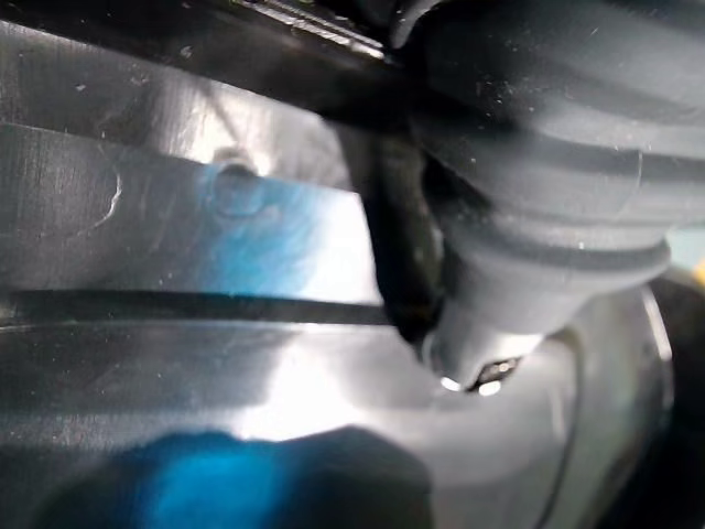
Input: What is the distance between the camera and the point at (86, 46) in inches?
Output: Maybe 3.2 in.
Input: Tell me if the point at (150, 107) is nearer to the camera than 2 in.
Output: No.
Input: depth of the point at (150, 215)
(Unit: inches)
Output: Its depth is about 3.7 in.
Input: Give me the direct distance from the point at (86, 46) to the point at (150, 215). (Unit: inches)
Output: It comes to 1.7 in.
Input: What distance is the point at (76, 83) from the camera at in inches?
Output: Close to 3.2 in.
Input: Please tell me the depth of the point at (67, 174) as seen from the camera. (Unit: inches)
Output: About 3.2 in from the camera.
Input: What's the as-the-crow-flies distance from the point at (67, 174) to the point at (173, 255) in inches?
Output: My estimate is 1.2 in.
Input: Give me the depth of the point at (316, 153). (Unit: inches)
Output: I'd say 4.0 in.
